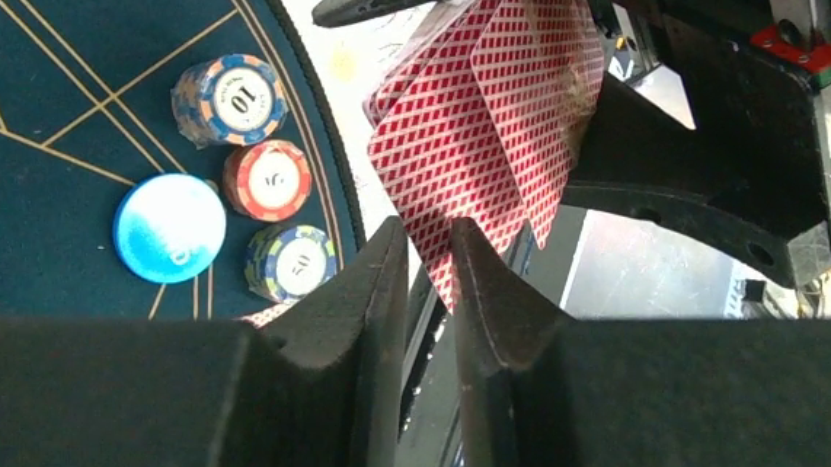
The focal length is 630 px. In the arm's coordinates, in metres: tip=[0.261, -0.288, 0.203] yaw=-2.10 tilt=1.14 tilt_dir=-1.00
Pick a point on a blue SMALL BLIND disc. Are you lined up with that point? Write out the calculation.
Blue SMALL BLIND disc: pixel (169, 223)
Spot straight below the gripper: (431, 222)
Offset right in the picture: about 0.010 m (as if seen from straight overhead; perspective puts the point's pixel left of the landing spot)
Offset up in the picture: about -0.008 m
Picture right, in the arm's axes = (cos(yaw), sin(yaw)) = (cos(-2.10), sin(-2.10)) = (-0.505, -0.863)
Picture up, in the arm's axes = (-sin(yaw), cos(yaw)) = (0.863, -0.505)
Move = offset right * picture right + offset up * picture up = 0.010 * (-0.505, -0.863) + (-0.008) * (0.863, -0.505) = (-0.012, -0.005) m
Goal = tip + move = (0.261, -0.288) + (-0.012, -0.005) = (0.249, -0.293) m
Distance to move = sqrt((-0.012)^2 + (-0.005)^2) = 0.013 m
Lined up (within 0.02 m)? 0.013 < 0.02, so yes
